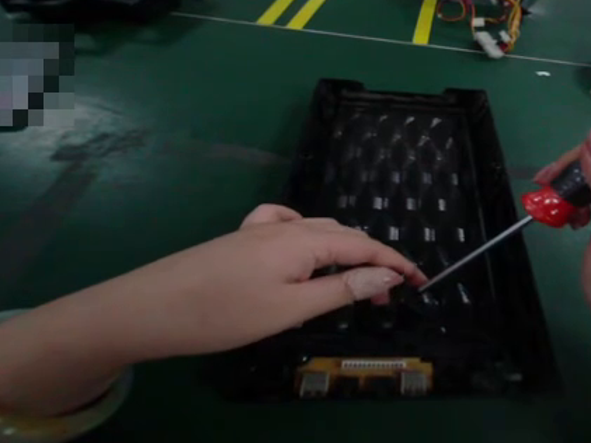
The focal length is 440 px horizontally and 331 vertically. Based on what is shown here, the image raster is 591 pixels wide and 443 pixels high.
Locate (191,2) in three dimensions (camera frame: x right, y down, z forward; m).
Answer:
(-0.150, -0.417, 0.638)

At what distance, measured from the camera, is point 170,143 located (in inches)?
17.48

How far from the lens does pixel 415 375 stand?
0.260 m

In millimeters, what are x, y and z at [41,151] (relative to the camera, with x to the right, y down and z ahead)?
(-209, -86, 454)

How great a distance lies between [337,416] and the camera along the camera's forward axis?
25.8 cm

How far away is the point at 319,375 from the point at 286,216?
0.119m

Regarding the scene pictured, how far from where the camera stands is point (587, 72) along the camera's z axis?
466 mm

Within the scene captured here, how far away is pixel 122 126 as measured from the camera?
46.7cm

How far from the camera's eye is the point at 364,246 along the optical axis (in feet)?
0.796

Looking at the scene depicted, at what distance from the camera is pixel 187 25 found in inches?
23.58

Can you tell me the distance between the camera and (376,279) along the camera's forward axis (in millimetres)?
248

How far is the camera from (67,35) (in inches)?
22.49

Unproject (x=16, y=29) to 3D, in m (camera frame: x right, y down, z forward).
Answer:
(-0.321, -0.307, 0.595)
